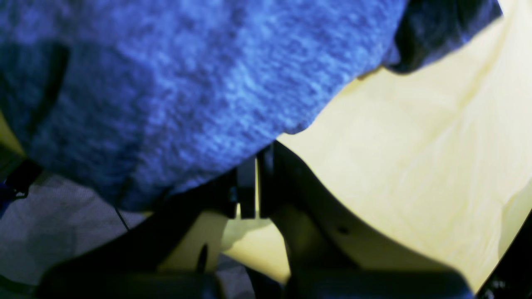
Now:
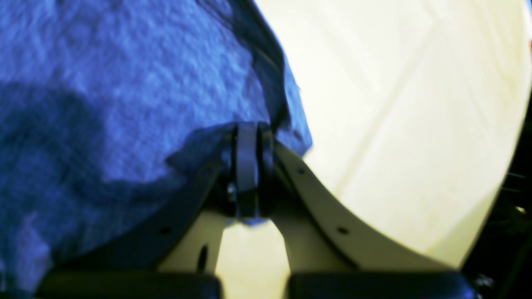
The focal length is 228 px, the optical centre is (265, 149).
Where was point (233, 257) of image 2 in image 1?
[391, 131]
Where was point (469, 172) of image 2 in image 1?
out of view
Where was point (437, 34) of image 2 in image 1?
out of view
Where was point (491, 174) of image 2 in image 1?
out of view
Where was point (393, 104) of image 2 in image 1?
out of view
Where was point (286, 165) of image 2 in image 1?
on the gripper
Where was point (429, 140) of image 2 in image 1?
out of view
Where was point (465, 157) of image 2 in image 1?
out of view
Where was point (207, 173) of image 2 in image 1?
on the gripper
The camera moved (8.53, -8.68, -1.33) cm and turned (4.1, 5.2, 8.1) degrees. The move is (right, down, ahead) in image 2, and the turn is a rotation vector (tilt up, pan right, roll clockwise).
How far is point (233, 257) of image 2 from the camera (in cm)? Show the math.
Match in image 1: (391, 131)
Lens distortion: small
Corrected for the turn = (391, 131) rotated by (-4.1, -5.2, -8.1) degrees = (362, 132)
Disparity in x = 362 − 233 = 129 px
Pixels from centre = 362 − 265 = 97 px
Depth = (focal length × move right − pixels from centre × move ahead) ÷ disparity = (228 × 8.53 − 97 × (-1.33)) ÷ 129 = (1944.84 − (-129.01)) ÷ 129 = 2073.85 ÷ 129 = 16.1 cm
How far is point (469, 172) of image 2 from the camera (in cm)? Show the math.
Match in image 1: out of view, so can't triangulate
Estimated depth ≈ 32.4 cm
